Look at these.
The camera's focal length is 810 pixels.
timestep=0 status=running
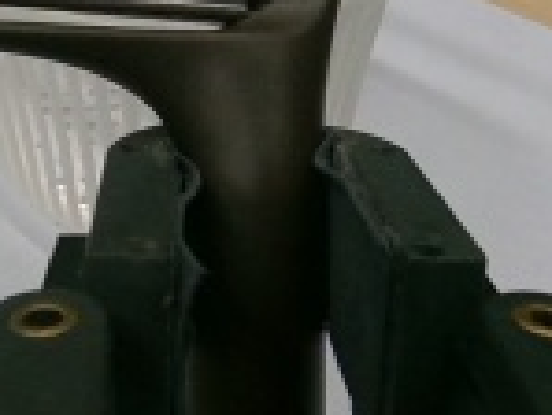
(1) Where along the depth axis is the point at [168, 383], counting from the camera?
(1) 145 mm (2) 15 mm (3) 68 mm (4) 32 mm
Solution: 3
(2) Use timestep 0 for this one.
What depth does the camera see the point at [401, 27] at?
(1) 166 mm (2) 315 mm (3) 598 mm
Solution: 2
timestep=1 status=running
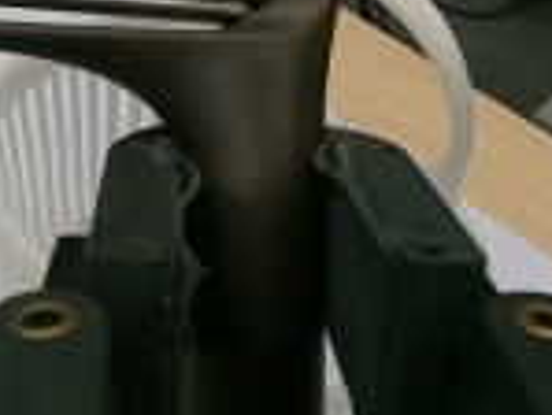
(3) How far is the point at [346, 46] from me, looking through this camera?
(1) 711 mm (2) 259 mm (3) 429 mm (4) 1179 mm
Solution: 3
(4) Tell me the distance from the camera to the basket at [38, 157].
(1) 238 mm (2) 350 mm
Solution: 1
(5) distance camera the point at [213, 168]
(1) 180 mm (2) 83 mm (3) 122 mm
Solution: 2
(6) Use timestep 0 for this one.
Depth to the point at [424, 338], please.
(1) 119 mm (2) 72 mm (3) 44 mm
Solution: 2
